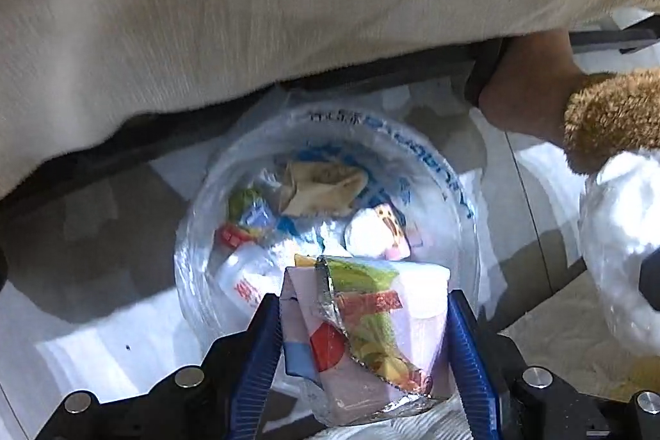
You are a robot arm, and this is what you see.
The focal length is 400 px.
the colourful snack wrapper near [362, 326] broader than 100 mm
Write 1 for yes and 0 for no.
0
